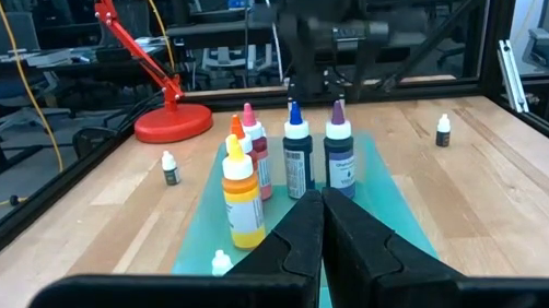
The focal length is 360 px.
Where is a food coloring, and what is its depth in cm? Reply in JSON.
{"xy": [290, 161], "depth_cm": 42.5}
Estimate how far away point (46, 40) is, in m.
2.458
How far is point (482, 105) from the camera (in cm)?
67.7
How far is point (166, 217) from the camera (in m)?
0.422
